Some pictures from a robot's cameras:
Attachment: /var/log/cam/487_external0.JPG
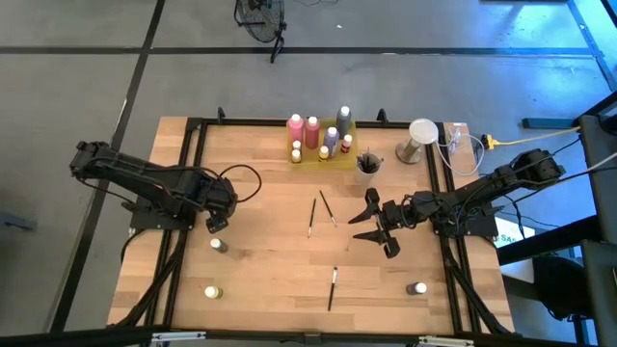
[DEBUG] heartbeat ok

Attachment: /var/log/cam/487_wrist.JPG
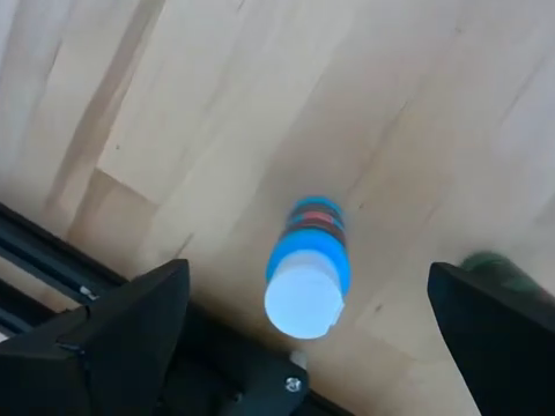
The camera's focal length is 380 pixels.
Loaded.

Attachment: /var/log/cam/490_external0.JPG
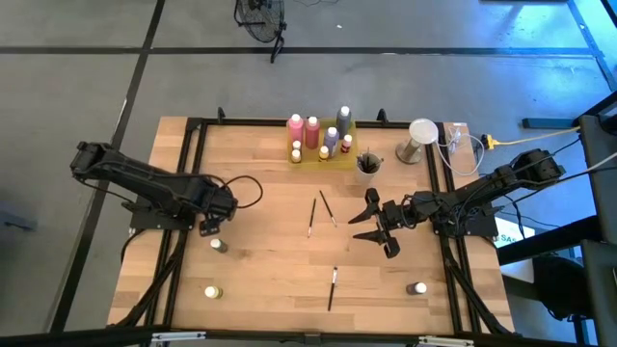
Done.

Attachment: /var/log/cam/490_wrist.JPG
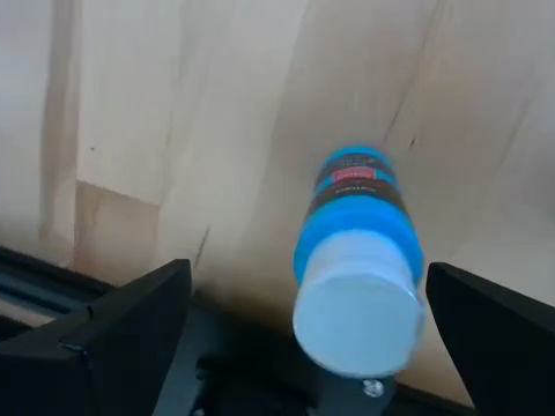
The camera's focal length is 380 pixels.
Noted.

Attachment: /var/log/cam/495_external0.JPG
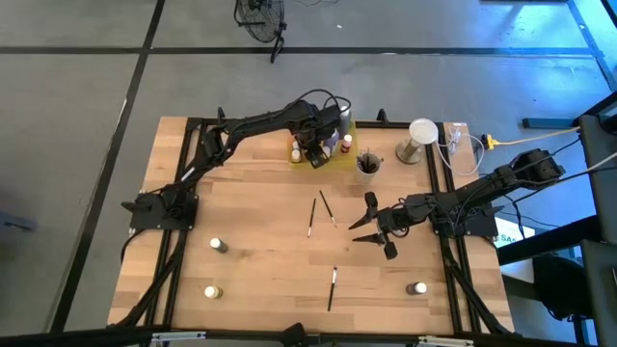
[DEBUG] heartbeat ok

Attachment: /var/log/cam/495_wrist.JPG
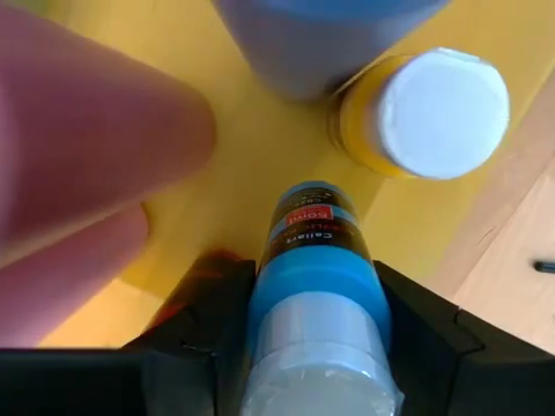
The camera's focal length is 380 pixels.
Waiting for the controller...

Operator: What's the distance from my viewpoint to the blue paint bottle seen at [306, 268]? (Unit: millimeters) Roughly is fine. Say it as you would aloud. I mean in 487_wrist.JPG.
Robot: One hundred thirty millimetres.
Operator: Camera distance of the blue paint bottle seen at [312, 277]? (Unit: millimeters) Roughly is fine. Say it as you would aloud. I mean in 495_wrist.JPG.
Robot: Seventy-seven millimetres.
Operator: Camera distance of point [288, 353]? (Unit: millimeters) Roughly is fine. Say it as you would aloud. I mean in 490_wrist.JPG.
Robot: One hundred eighty-three millimetres.
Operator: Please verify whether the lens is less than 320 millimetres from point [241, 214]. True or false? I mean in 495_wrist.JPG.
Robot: True.
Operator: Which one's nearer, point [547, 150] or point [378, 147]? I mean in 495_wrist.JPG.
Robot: Point [378, 147].
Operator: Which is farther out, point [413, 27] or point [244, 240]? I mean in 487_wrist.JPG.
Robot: Point [244, 240].
